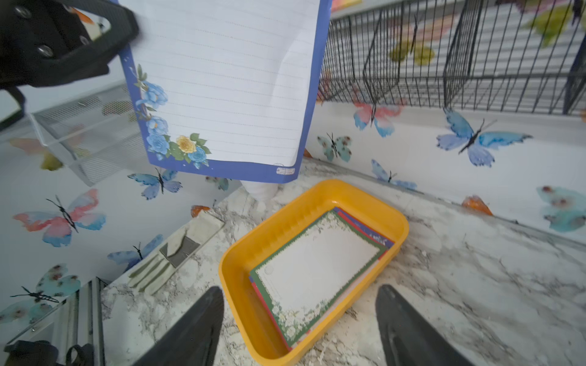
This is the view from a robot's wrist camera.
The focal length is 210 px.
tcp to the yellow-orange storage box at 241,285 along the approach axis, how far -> Approximately 238 mm.
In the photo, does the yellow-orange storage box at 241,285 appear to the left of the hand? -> Yes
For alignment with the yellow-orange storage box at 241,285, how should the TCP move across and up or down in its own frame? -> Left 117 mm / down 293 mm.
